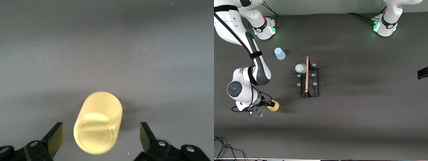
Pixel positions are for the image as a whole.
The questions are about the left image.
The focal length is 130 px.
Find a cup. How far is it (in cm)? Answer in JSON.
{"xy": [97, 122], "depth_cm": 16.0}
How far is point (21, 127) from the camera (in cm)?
25.2
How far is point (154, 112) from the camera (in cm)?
24.5
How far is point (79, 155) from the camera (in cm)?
25.9
